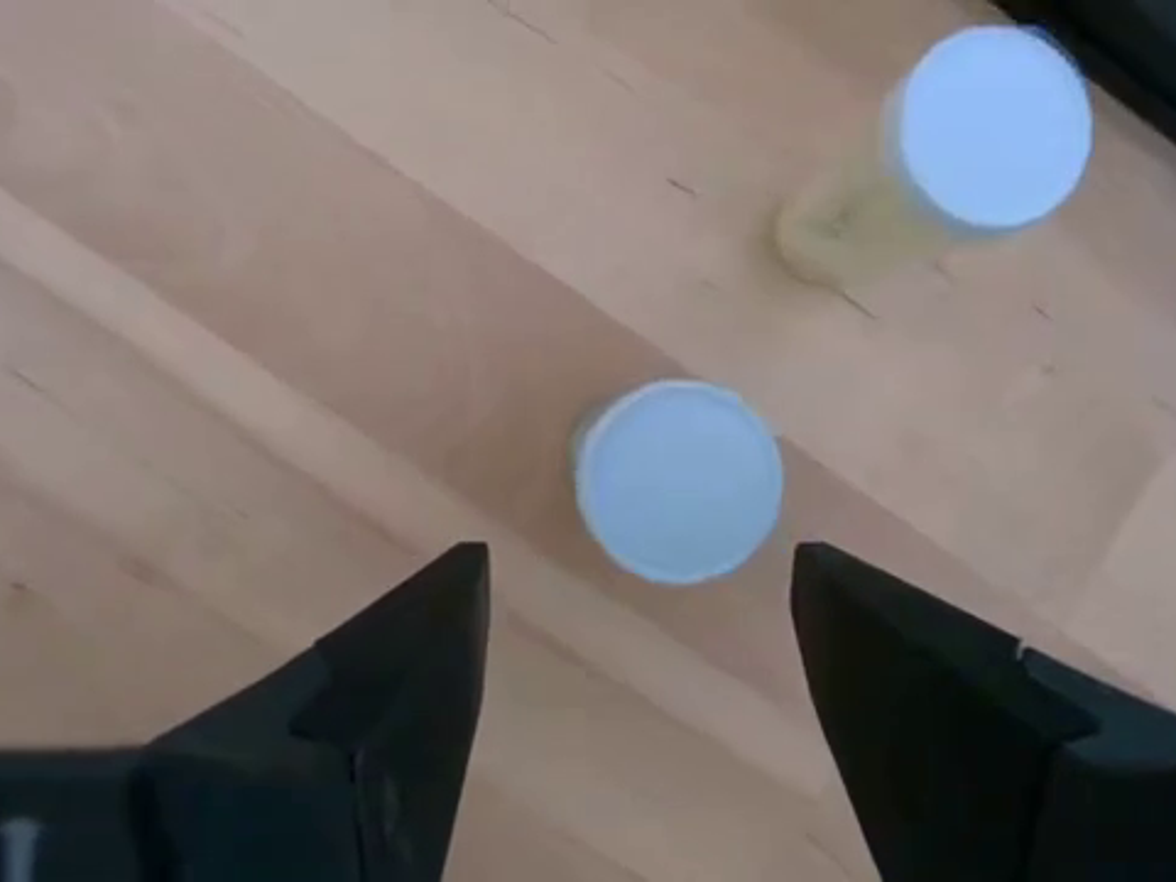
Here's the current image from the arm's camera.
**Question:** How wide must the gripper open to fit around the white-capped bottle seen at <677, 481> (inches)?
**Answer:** About 1.0in across.

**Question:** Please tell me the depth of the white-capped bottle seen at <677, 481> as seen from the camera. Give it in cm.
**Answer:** 10.0cm.

